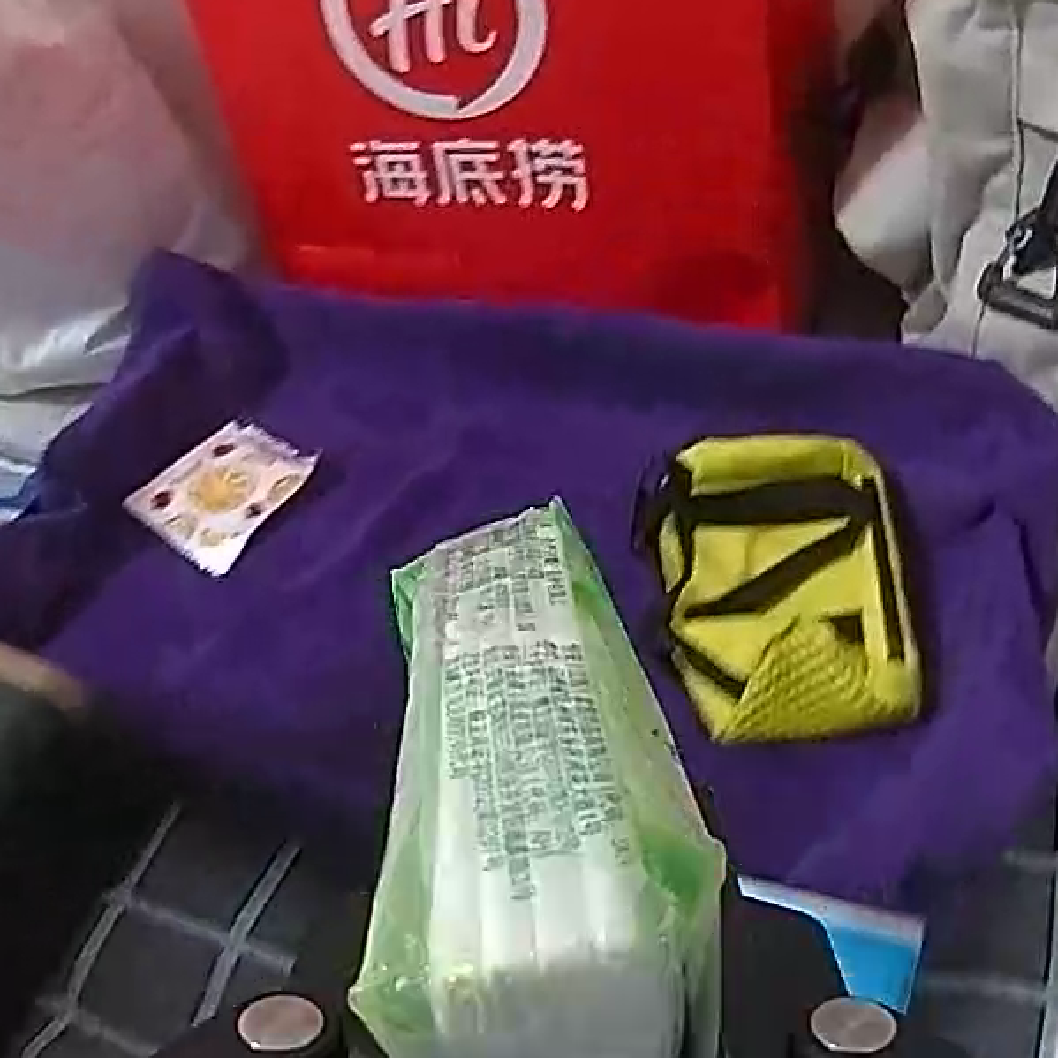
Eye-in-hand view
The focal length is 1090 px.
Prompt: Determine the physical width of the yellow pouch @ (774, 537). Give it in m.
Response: 0.072 m.

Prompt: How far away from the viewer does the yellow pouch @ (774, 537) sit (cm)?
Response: 32.9 cm.

